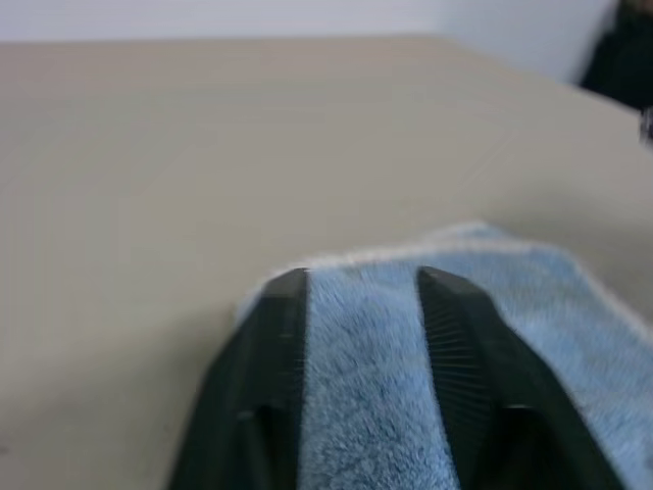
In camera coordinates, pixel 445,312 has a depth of 0.082 meters.
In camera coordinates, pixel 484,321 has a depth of 0.073 meters.
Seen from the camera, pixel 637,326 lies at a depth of 0.208 meters.
